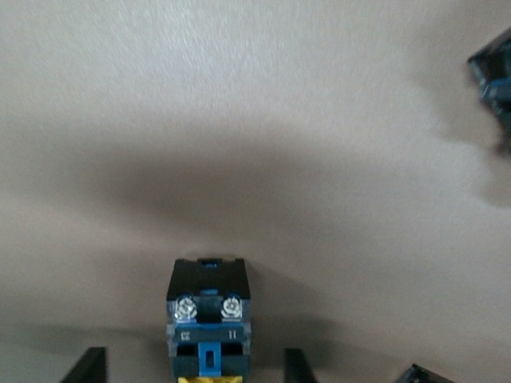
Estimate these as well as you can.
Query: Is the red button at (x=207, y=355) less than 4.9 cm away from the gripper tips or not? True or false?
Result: True.
